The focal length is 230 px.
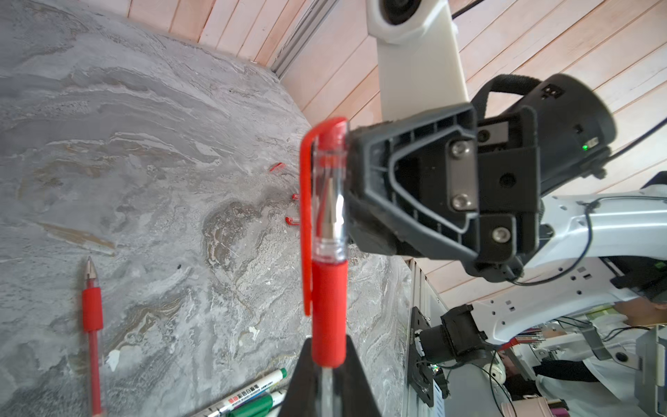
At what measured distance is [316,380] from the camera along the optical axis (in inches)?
2.80

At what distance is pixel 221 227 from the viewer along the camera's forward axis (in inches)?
11.39

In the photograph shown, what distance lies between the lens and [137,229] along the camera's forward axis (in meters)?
0.221

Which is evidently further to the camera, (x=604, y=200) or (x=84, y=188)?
(x=604, y=200)

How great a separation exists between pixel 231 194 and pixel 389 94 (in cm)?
26.5

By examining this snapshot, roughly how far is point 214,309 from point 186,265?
0.165 ft

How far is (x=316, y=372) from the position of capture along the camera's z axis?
0.238 ft

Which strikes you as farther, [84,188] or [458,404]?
[458,404]

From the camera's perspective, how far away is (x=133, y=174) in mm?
242

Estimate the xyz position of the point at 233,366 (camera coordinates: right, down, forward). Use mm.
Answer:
(-90, 138, 224)

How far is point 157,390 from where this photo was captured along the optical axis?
178 mm

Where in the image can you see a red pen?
(329, 307)

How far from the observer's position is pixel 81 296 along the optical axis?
17.3 cm

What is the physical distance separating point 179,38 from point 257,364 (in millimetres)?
514

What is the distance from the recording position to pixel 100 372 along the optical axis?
16.1 centimetres

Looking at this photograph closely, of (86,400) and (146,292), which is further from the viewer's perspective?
(146,292)

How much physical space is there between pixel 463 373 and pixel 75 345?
75.4cm

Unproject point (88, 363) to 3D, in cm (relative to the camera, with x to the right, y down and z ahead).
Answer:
(-16.4, 9.6, 15.9)
